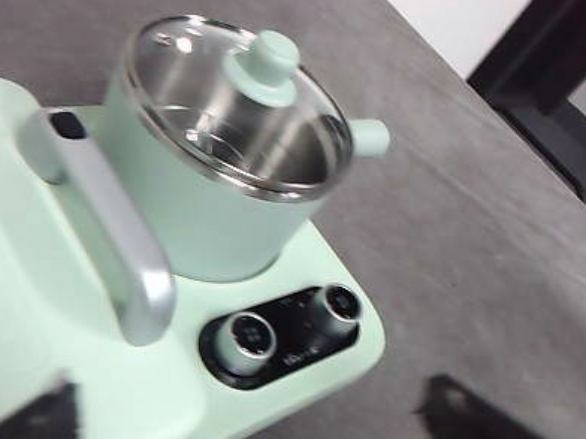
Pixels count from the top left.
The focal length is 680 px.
Query: For a straight-on approach to the lid, what lateral and vertical repositioning does the gripper need first? Roughly is fine.
Result: 2 cm to the left, 1 cm up
Query: Could you estimate how far the lid is from the camera? Roughly is fine.
Result: 41 cm
Query: In gripper-forward terms, how far away is the knob at (244, 336) from the tips? Roughly is fine.
Result: 24 cm
